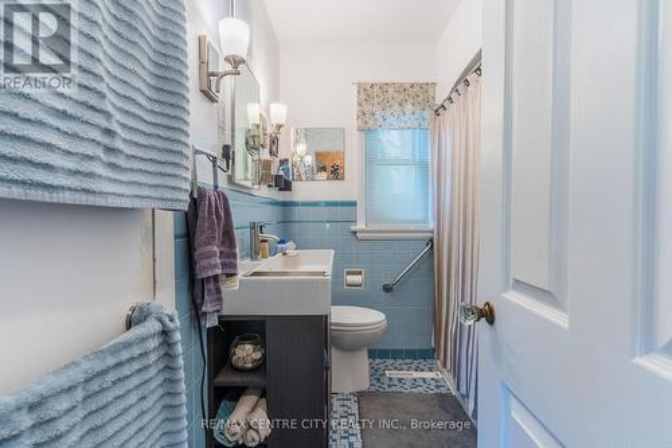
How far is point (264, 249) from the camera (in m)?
1.940
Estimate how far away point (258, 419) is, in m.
1.283
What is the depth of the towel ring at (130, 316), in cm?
71.3
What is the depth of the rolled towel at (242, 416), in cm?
125.5
